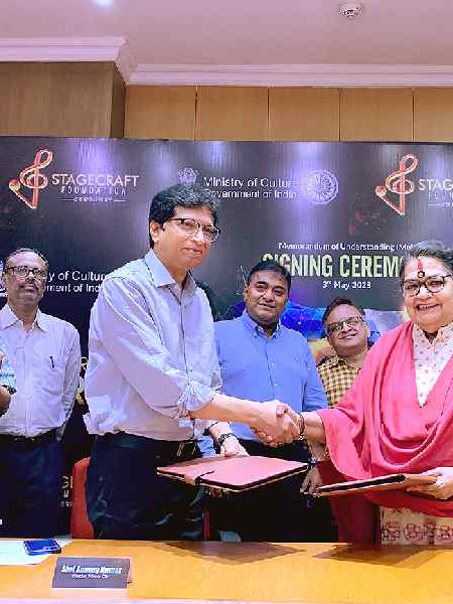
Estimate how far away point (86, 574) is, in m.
1.618
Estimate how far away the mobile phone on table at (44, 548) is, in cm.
194.6
